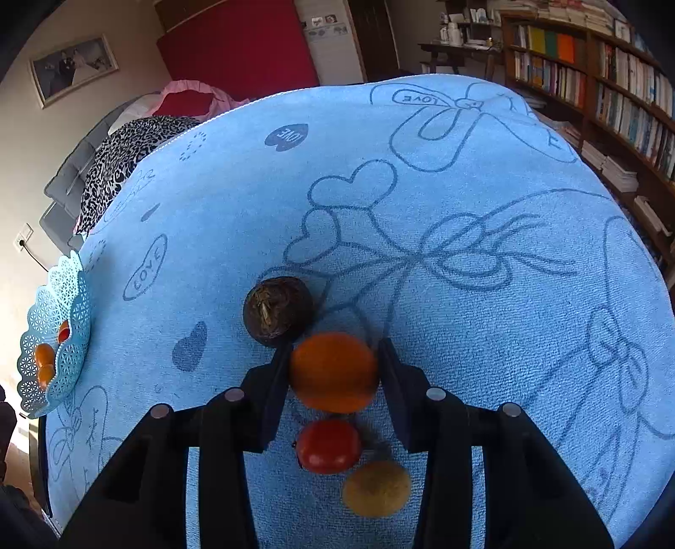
Is the orange seen at (333, 371) to the left or right of the blue towel seen at (464, 210) in the image?
Answer: Left
If the blue towel seen at (464, 210) were slid to the orange seen at (333, 371), which way would it move in the image, down or up?
Answer: Down
Which direction, right or left, gets the blue towel seen at (464, 210) over to the tomato seen at (328, 446)?
Answer: Left
In camera depth, does carrying the blue towel seen at (464, 210) to the tomato seen at (328, 446) take it farther from the lens or closer to the lens?
Answer: Closer
Is the orange seen at (333, 371) too wide to fit between gripper fingers opened all the way to 65 millimetres? (Y/N)
Answer: N
To reach the tomato seen at (328, 446) in this image, which way should the blue towel seen at (464, 210) go vertically?
Answer: Down
